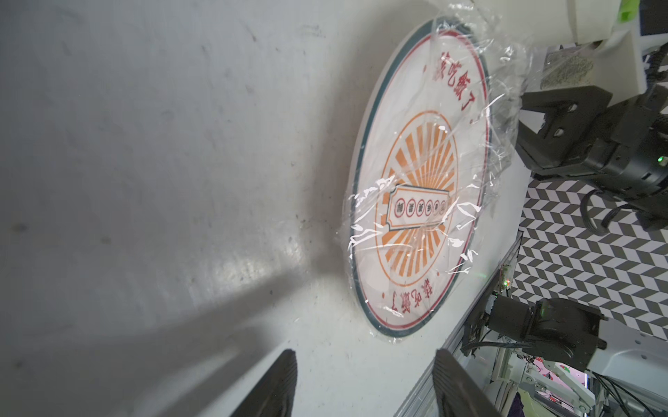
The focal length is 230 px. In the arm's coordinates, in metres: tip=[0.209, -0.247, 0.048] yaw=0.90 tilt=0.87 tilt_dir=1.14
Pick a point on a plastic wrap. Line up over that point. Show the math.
Plastic wrap: pixel (502, 108)
Where the gripper would land: (298, 314)
Offset right in the picture ≈ 0.187 m
Offset up in the picture ≈ 0.099 m
Picture right, in the arm's axes = (cos(yaw), sin(yaw)) = (cos(0.90), sin(0.90)) = (0.622, 0.783)
Picture up, in the arm's axes = (-sin(yaw), cos(yaw)) = (-0.783, 0.622)
Move = offset right × picture right + offset up × picture up = 0.187 × (0.622, 0.783) + 0.099 × (-0.783, 0.622) = (0.039, 0.208) m
New position = tip + move = (0.209, -0.247) + (0.039, 0.208) = (0.248, -0.039) m
Distance to move = √(0.039² + 0.208²) = 0.212 m
Lined up to begin with (within 0.02 m)? 0.212 ≥ 0.02, so no
